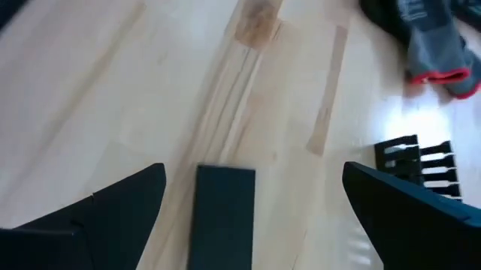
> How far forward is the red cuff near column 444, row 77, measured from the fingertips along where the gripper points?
21.2 centimeters
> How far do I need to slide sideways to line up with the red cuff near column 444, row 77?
24.3 centimeters to the right
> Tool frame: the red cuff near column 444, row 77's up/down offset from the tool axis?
1.7 centimeters up
